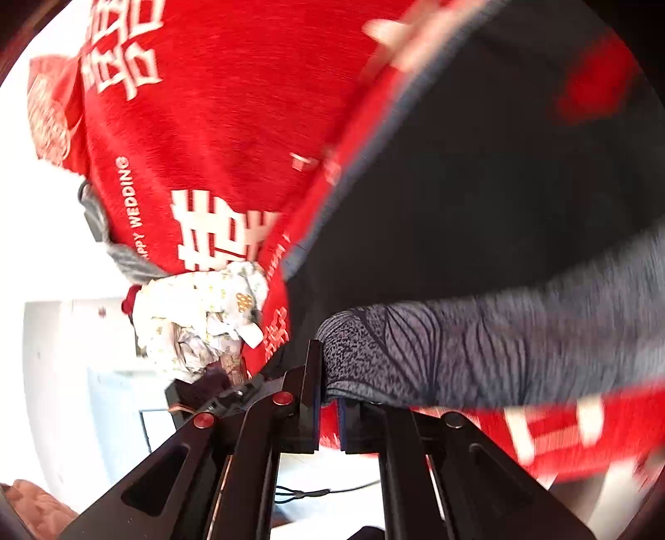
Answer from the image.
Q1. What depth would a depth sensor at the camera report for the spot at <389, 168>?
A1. About 230 mm.

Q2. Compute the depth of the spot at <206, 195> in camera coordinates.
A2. About 482 mm.

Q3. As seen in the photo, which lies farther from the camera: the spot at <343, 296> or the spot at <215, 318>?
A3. The spot at <215, 318>.

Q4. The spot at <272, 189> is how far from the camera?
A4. About 464 mm.

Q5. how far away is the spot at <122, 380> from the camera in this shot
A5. About 2727 mm.

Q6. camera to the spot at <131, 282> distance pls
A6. About 788 mm.

